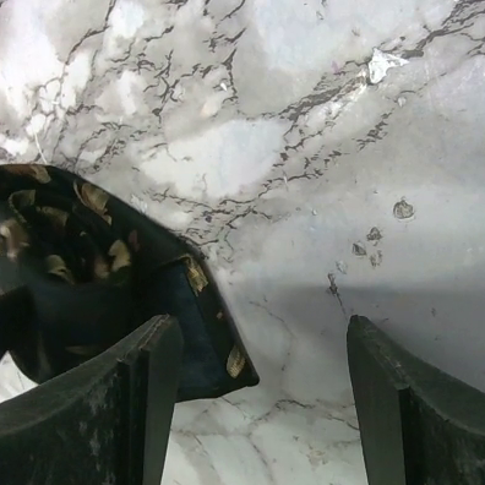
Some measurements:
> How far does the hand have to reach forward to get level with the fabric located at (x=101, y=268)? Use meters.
0.044
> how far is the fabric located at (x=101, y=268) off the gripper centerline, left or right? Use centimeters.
left 6.7
